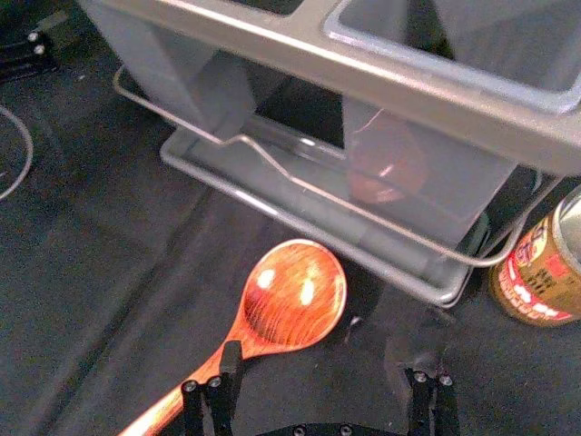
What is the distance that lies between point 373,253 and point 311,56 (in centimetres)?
14.9

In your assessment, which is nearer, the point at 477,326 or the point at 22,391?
the point at 477,326

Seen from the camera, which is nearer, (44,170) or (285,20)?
(285,20)

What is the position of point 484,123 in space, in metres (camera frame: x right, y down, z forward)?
(0.046, -0.022, 0.083)

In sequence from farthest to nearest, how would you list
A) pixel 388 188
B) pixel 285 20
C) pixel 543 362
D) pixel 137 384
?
pixel 137 384 > pixel 543 362 > pixel 388 188 > pixel 285 20

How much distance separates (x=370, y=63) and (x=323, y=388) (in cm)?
18.4

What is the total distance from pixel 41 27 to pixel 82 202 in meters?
0.127

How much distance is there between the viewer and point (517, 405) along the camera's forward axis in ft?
0.636

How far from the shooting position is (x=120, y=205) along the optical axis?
0.285 metres

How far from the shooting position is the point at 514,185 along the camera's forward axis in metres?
0.245

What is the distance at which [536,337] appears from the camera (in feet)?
0.671

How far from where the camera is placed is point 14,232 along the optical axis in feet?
0.959

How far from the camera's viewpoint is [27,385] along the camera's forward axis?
239 millimetres

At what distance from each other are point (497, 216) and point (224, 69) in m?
0.198

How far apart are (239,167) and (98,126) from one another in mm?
149

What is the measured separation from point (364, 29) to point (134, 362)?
0.234 m

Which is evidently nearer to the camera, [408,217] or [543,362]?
[408,217]

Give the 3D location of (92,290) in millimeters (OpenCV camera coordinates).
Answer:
(-145, 53, 261)

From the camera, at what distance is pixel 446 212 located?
143 mm

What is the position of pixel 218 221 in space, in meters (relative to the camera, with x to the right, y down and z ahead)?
(-0.053, 0.002, 0.265)

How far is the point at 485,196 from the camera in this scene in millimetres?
121

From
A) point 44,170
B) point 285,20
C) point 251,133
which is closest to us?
point 285,20

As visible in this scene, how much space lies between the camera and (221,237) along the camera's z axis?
26.1 centimetres
